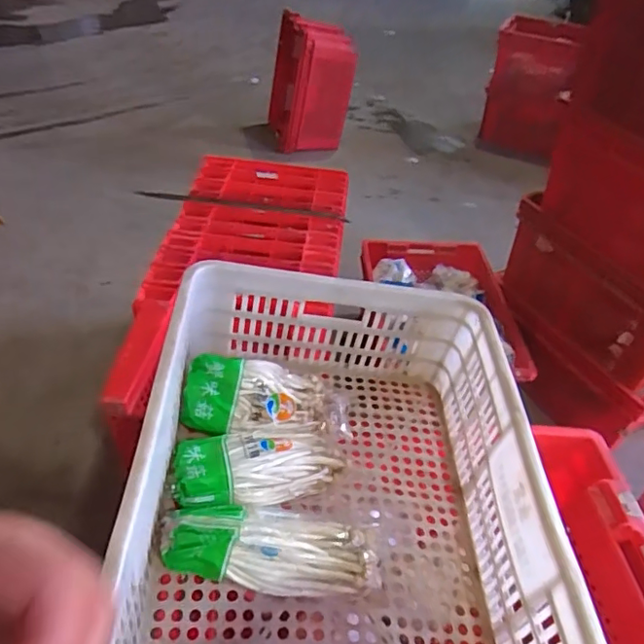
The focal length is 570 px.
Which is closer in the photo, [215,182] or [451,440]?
[451,440]

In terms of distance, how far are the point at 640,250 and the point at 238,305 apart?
3.652 feet

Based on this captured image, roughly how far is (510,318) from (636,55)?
73.2cm

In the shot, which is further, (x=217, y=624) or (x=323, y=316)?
(x=323, y=316)

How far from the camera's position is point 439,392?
833mm

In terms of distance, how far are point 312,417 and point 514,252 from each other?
119.5 cm

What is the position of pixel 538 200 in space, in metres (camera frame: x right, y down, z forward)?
(0.614, -0.343, 1.604)

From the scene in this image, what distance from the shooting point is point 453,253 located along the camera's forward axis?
1.92m

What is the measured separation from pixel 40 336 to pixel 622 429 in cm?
185.0

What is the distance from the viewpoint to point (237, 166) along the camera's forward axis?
1.58 meters

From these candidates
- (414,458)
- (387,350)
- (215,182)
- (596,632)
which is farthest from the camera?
(215,182)

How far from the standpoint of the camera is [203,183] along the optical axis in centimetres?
153.7

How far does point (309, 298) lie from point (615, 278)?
106.0 cm

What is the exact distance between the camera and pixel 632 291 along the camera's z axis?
4.684 ft

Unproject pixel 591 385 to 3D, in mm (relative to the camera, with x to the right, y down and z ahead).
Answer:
(755, 178, 1581)

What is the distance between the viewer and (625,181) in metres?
1.38

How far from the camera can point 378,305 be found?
768 mm

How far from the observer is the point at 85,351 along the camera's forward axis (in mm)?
1906

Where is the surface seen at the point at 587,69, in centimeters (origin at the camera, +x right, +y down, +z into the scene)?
(64.8, -61.7, 138.3)

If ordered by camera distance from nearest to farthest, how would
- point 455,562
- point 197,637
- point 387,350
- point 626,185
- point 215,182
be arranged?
point 197,637 → point 455,562 → point 387,350 → point 626,185 → point 215,182

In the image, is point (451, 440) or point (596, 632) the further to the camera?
point (451, 440)

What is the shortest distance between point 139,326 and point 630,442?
1486 mm

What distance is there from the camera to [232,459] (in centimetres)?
61.8
